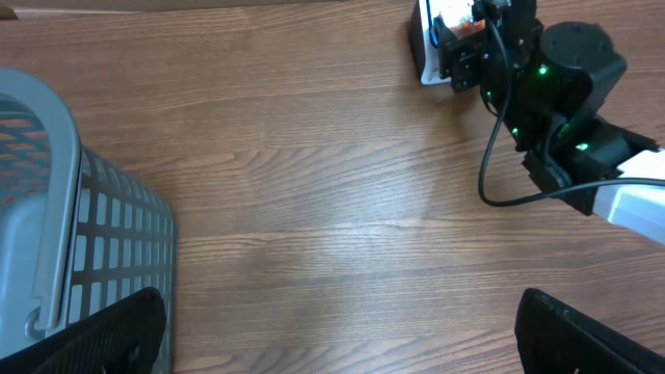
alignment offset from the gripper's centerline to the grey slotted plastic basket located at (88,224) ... left 18.9 cm and down 6.8 cm
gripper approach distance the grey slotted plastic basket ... 14.8 cm
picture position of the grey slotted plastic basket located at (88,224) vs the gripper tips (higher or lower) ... higher
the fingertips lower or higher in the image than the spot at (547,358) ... higher
